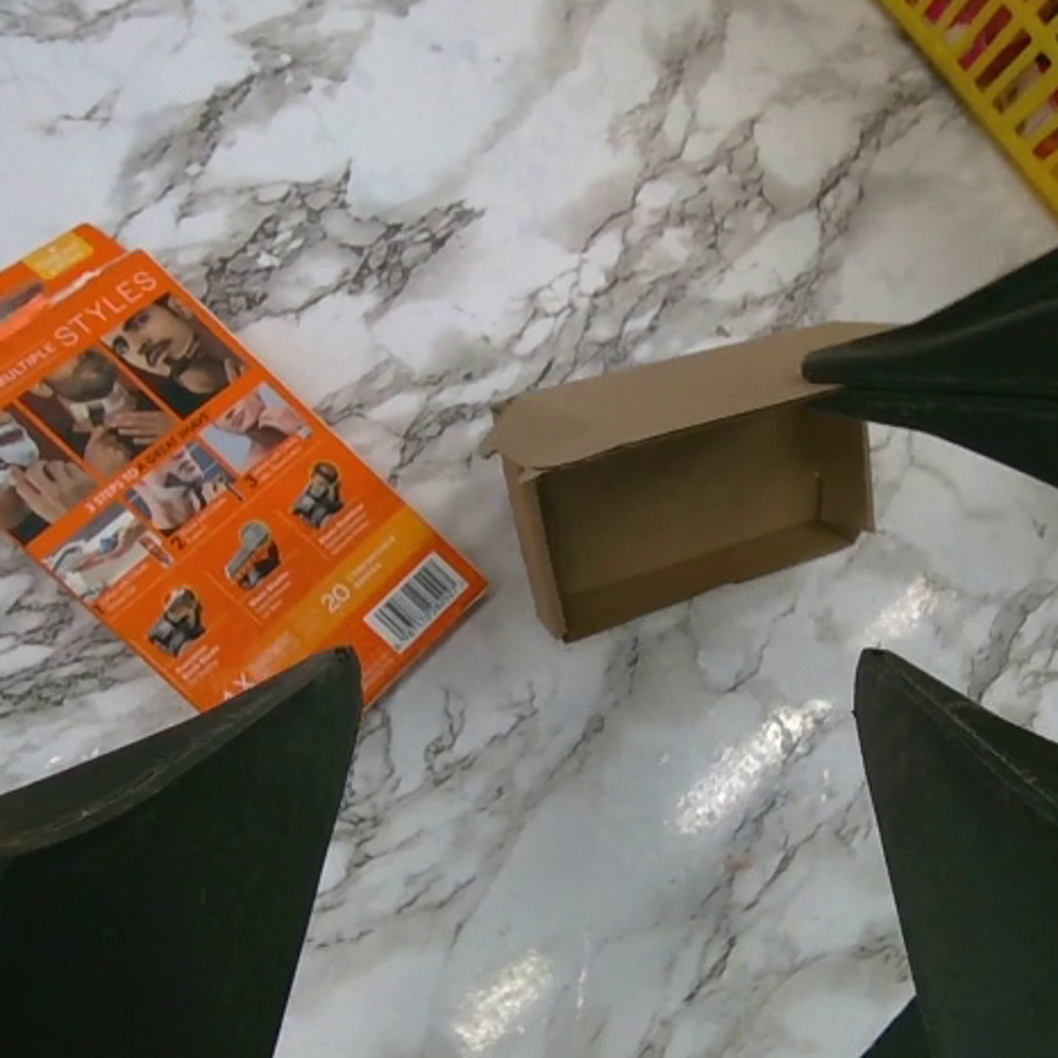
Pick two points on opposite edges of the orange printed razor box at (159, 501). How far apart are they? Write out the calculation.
Actual span ≈ 9.8 cm
Edge pixels: (73, 592), (276, 381)
Apparent span = √((276 − 73)² + (592 − 381)²) = 293 px
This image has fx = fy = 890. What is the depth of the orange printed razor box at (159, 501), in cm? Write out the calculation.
Depth = focal length × actual span / apparent span = 890 × 9.8 / 293 = 29.8 cm
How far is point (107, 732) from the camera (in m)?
0.304
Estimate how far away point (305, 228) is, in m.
0.361
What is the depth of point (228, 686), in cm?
29.5
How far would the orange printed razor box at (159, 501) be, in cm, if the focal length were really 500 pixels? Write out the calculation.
Depth = focal length × actual span / apparent span = 500 × 9.8 / 293 = 16.7 cm
